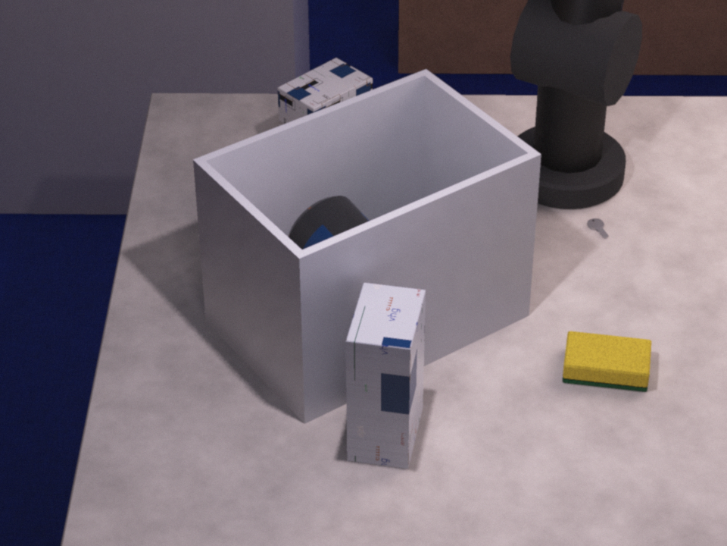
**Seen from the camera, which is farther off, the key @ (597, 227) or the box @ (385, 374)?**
The key is more distant.

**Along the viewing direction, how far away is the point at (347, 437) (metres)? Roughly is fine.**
It's about 1.8 metres away.

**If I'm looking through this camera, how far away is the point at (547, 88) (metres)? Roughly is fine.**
The point at (547, 88) sits about 2.0 metres away.

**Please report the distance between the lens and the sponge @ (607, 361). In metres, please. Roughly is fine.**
The camera is 1.8 metres from the sponge @ (607, 361).

